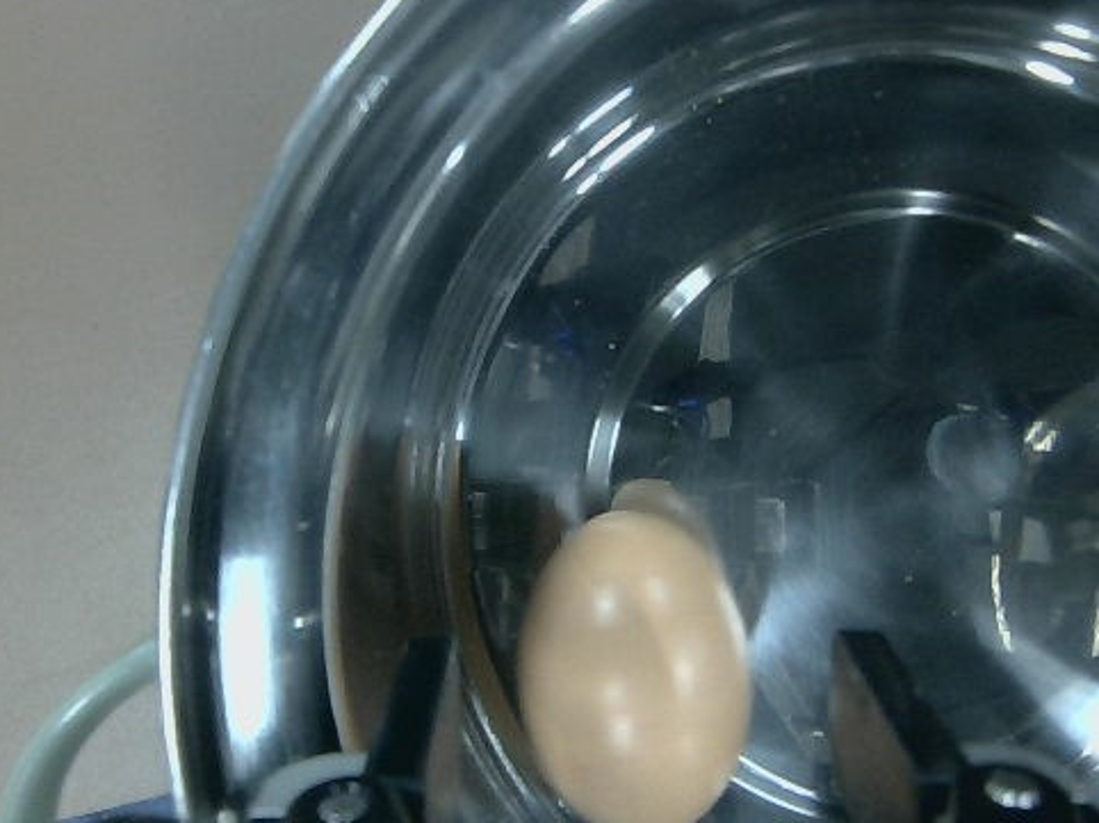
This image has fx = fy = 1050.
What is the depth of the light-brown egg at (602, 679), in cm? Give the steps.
Actual span ≈ 4.2 cm
Opposite edges: (520, 689), (747, 662)
Span in the image = √((747 - 520)² + (689 - 662)²) = 229 px
Distance from the camera = focal length × actual span / span in the image = 1050 × 4.2 / 229 = 19.3 cm
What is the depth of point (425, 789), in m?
0.118
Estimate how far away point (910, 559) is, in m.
0.221
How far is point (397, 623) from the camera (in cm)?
17.9
